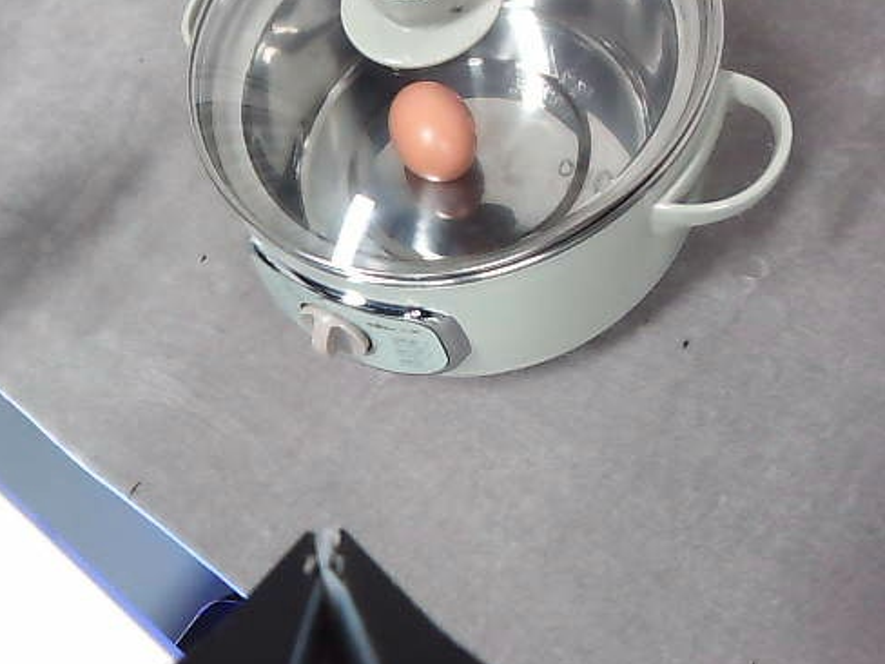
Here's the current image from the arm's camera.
[request] How wide does the egg at pixel [430, 120] measure?
(1) 67 mm
(2) 43 mm
[reply] 2
[request] Camera distance of the lid at pixel [584, 71]?
(1) 436 mm
(2) 203 mm
[reply] 1
[request] Let me know the depth of the egg at pixel [430, 120].
(1) 3502 mm
(2) 402 mm
(3) 827 mm
(4) 1702 mm
[reply] 2
